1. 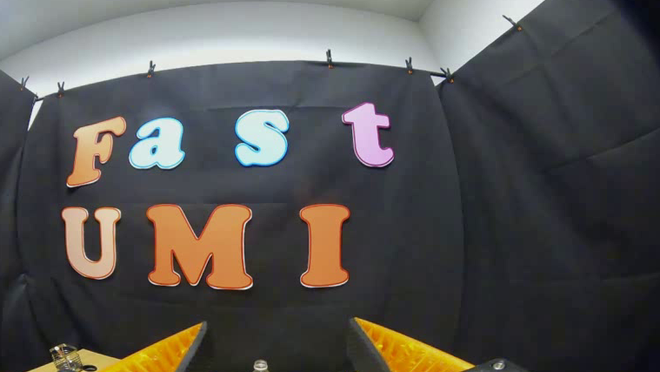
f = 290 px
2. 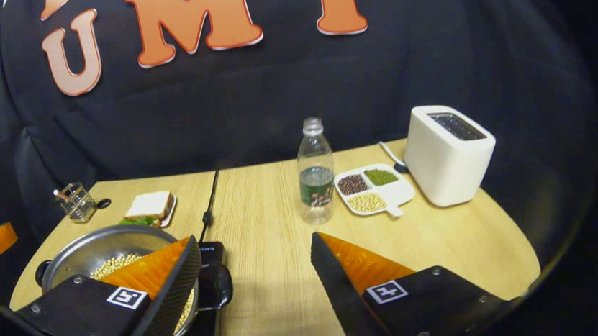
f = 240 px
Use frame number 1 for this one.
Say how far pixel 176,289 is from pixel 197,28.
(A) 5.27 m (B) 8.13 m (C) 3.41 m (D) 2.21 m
(D) 2.21 m
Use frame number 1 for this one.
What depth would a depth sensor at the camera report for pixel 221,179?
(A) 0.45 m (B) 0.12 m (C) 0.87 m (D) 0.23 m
(C) 0.87 m
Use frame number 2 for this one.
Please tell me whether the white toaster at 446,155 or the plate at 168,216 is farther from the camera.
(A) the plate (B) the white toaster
(A) the plate
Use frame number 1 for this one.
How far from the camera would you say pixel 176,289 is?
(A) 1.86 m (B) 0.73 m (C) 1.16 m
(B) 0.73 m
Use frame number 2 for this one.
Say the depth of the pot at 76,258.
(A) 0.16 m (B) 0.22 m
(B) 0.22 m
